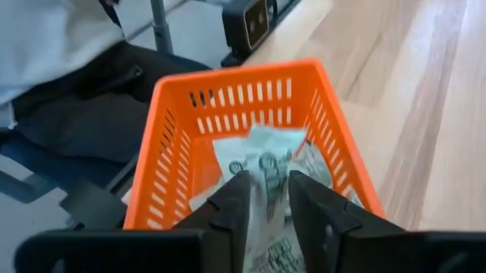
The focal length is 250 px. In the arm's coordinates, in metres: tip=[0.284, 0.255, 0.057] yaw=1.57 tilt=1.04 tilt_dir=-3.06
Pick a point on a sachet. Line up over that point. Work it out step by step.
Sachet: pixel (265, 168)
Where the gripper would land: (271, 201)
Offset right in the image ≈ -0.002 m
Offset up in the image ≈ 0.018 m
Image right, in the arm's axes = (cos(yaw), sin(yaw)) = (cos(1.57), sin(1.57)) = (0.001, 1.000)
Image up, in the arm's axes = (-sin(yaw), cos(yaw)) = (-1.000, 0.001)
Move = offset right × image right + offset up × image up = -0.002 × (0.001, 1.000) + 0.018 × (-1.000, 0.001) = (-0.018, -0.002) m
New position = tip + move = (0.284, 0.255) + (-0.018, -0.002) = (0.266, 0.253) m
Length of the move = √((-0.018)² + (-0.002)²) = 0.018 m
Lined up before moving (within 0.02 m)? 0.018 < 0.02, so yes
